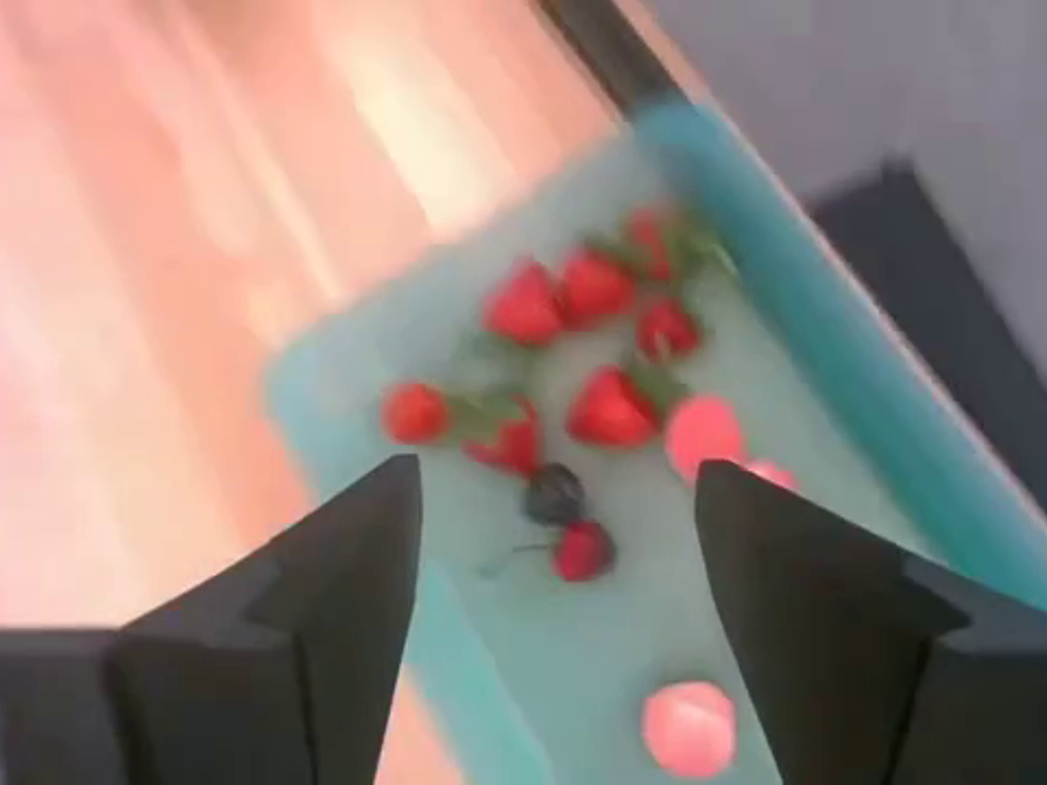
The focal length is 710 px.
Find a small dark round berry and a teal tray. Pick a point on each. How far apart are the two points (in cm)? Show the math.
Small dark round berry: at (555, 498), depth ~ 26.9 cm
Teal tray: at (542, 655), depth ~ 27.0 cm
Difference across the image ~ 6.0 cm
Depth difference = 27.0 - 26.9 = 0.1 cm
Straight-line distance = sqrt(difference across the image**2 + depth difference**2) = sqrt(6.0**2 + 0.1**2) = 6.0 cm
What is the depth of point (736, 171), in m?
0.25
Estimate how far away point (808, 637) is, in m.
0.08
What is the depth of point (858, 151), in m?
0.28
